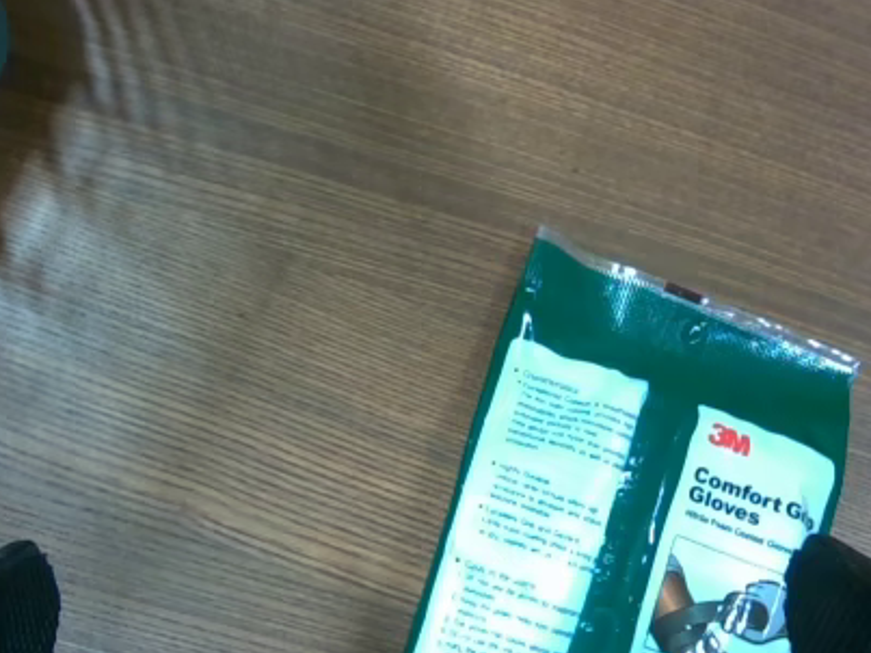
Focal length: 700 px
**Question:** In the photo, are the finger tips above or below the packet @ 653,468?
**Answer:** The finger tips appear below the packet @ 653,468 in the photo.

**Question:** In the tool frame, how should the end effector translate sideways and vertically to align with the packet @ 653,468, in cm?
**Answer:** You'd move 7.9 cm right and 7.6 cm down.

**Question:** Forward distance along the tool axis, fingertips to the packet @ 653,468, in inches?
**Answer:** Around 5.0 in to go.

